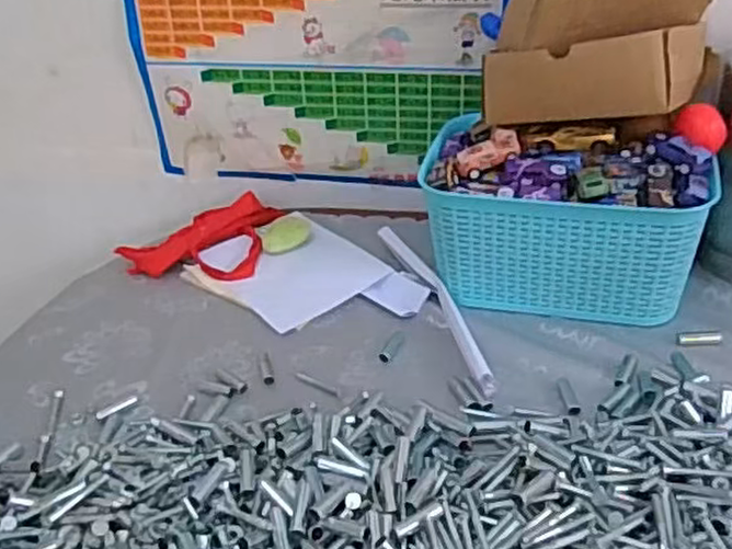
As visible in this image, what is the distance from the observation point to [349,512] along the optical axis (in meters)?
0.558

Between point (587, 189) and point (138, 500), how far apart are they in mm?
467

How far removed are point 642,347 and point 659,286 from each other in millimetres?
61

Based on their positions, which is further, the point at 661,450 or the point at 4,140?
the point at 4,140

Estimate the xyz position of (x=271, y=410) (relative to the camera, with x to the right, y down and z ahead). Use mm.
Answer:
(-86, 124, 693)

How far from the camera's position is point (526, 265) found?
75.5 centimetres

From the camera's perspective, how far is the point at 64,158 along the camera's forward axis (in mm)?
1126

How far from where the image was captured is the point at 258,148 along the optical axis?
3.290ft

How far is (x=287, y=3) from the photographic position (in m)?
0.891

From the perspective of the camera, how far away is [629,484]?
0.565 m

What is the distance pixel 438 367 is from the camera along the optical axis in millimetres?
727

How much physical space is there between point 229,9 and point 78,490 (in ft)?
1.914

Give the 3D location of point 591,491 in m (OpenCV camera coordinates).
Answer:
(0.163, 0.157, 0.549)

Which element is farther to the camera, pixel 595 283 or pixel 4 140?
pixel 4 140

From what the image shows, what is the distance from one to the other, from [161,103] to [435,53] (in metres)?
0.368

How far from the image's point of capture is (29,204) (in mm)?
1190

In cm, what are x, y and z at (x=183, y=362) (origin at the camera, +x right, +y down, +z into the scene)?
(-18.4, 8.8, 76.7)

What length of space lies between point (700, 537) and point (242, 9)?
73.1cm

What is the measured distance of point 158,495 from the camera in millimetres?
575

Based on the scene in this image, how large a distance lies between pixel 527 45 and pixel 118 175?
65.4cm

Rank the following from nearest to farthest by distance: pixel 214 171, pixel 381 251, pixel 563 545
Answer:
pixel 563 545 → pixel 381 251 → pixel 214 171

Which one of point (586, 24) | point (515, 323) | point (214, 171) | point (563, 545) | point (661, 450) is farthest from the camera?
point (214, 171)

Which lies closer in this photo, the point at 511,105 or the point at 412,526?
the point at 412,526
